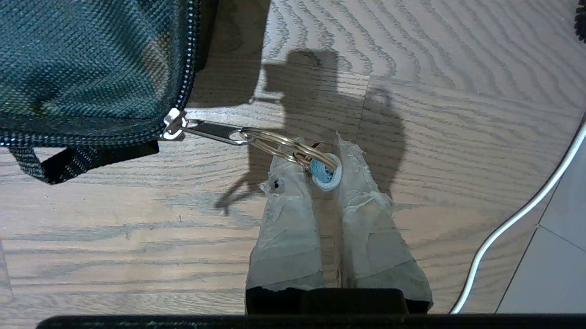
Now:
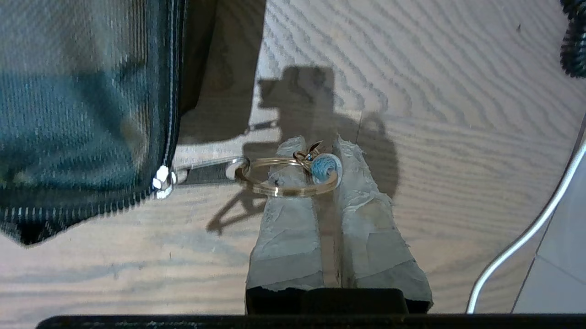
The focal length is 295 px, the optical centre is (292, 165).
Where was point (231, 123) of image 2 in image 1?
[239, 85]
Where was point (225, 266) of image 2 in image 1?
[233, 229]
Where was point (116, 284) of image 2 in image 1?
[128, 244]
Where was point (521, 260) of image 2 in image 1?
[523, 229]
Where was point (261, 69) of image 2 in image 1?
[270, 30]
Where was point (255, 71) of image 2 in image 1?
[264, 32]
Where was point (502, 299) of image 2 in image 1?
[502, 268]
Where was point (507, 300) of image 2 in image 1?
[507, 269]
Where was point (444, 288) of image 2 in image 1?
[446, 256]
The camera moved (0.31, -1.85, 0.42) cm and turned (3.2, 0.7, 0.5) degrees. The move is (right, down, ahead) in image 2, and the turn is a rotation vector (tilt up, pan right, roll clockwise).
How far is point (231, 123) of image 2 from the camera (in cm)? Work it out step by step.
Match in image 1: (239, 85)
Lens distortion: small
Corrected for the turn = (239, 85) rotated by (-3.2, -0.7, -0.5) degrees = (235, 103)
Parallax in y = 103 - 123 = -20 px
Pixels from centre = 103 - 165 = -62 px
Depth = (focal length · move down - pixels from centre · move ahead) / parallax = (295 · (-1.85) - (-62) · 0.42) / (-20) = (-545.75 - (-26.04)) / (-20) = -519.71 / (-20) = 26.0 cm
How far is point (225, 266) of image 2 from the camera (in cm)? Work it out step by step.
Match in image 1: (233, 229)
Lens distortion: small
Corrected for the turn = (233, 229) rotated by (-3.2, -0.7, -0.5) degrees = (229, 247)
Parallax in y = 247 - 266 = -19 px
Pixels from centre = 247 - 165 = 82 px
Depth = (focal length · move down - pixels from centre · move ahead) / parallax = (295 · (-1.85) - 82 · 0.42) / (-19) = (-545.75 - 34.44) / (-19) = -580.19 / (-19) = 30.5 cm
